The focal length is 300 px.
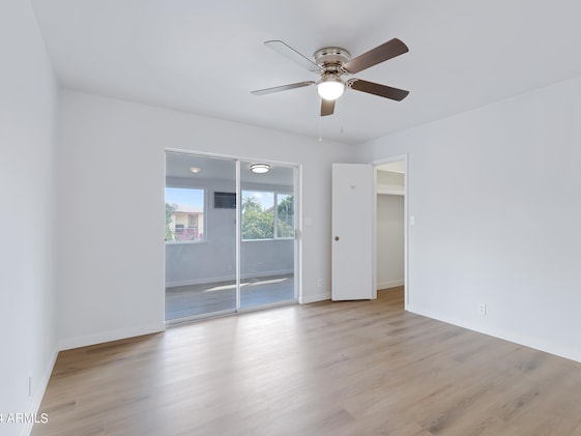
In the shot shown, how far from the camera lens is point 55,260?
307cm

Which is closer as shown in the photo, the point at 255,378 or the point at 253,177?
the point at 255,378

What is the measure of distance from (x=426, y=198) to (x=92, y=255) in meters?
4.09

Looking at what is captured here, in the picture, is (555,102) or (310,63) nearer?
(310,63)

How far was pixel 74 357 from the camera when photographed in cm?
301

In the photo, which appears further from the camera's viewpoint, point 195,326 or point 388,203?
point 388,203

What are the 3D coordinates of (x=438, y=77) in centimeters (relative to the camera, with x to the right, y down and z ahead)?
(138, -131, 275)

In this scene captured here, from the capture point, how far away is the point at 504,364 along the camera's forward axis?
267 centimetres

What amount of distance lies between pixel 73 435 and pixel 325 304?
3.31 meters

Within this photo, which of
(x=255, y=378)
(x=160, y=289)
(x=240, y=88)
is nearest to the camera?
(x=255, y=378)

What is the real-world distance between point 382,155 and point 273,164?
173 centimetres

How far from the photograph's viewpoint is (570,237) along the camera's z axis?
8.98 feet

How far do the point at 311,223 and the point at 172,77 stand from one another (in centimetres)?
279

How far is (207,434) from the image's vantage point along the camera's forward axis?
189cm

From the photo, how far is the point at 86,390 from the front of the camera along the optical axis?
2429 millimetres

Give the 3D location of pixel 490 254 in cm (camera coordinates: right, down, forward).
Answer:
(230, 41, 337)

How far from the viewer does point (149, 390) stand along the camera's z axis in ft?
7.85

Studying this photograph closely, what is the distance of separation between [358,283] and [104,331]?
3.46 meters

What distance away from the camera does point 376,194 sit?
513 cm

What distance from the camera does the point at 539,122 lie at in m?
2.95

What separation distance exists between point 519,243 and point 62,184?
4787 mm

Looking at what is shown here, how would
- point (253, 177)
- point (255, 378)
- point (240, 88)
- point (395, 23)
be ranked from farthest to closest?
point (253, 177) > point (240, 88) > point (255, 378) > point (395, 23)

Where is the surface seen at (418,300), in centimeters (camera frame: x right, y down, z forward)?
(182, 116, 419)
